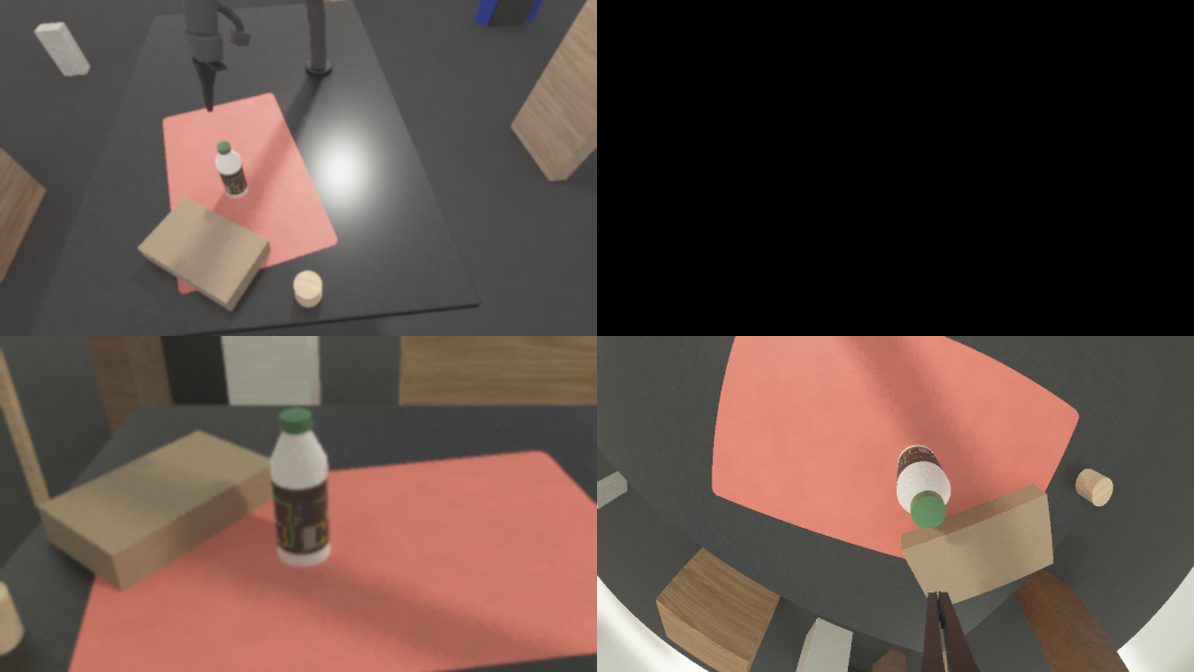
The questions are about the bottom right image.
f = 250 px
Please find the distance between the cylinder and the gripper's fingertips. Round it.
0.35m
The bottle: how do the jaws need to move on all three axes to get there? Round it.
Left 0.00m, up 0.05m and forward 0.11m
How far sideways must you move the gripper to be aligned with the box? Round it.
Right 0.09m
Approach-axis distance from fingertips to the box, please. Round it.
0.23m
